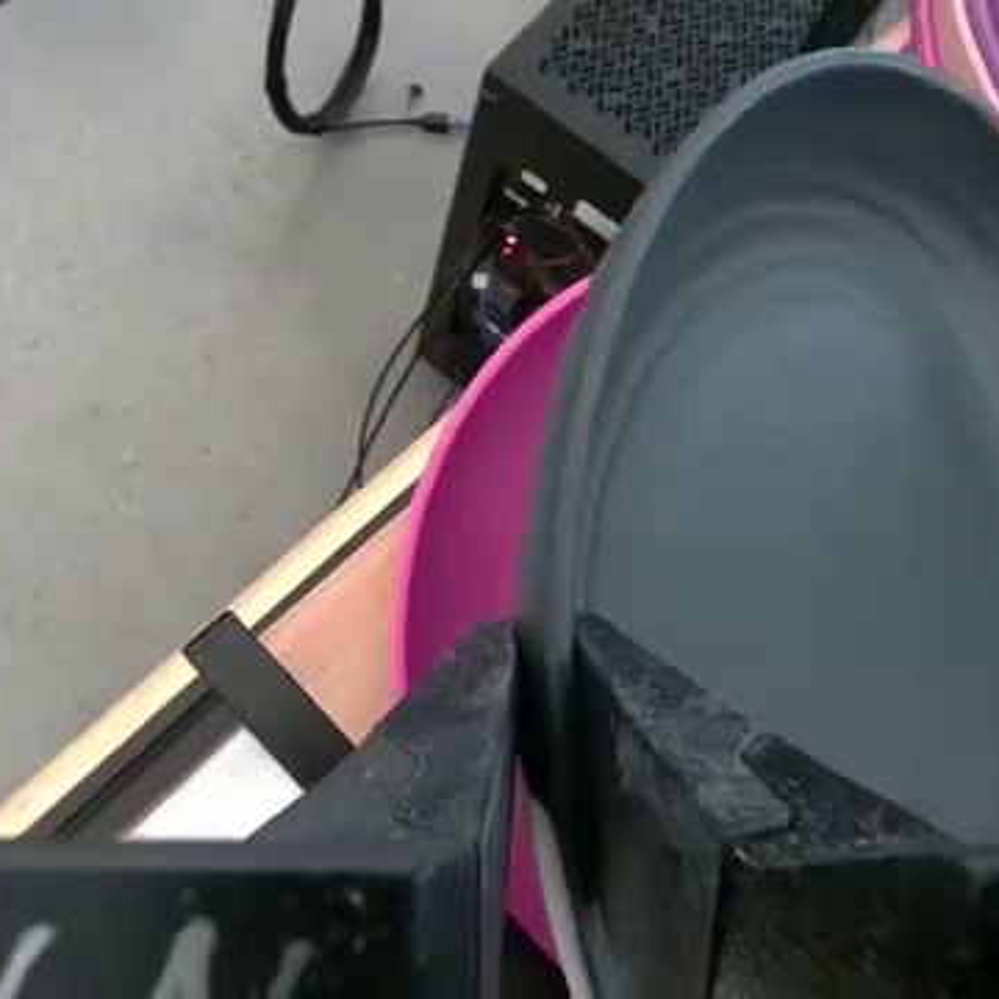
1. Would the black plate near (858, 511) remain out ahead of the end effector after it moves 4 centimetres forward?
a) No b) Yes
b
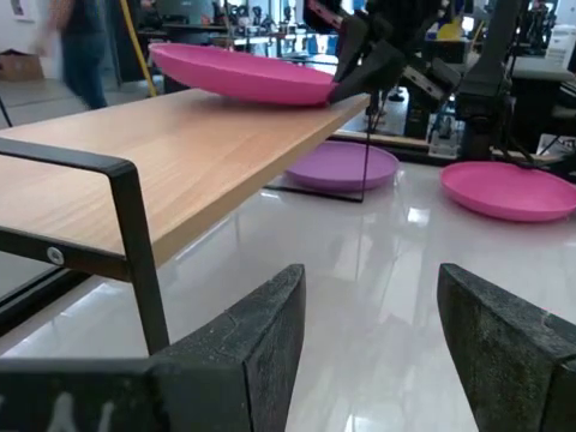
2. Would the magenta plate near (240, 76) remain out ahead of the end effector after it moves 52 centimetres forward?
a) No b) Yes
a
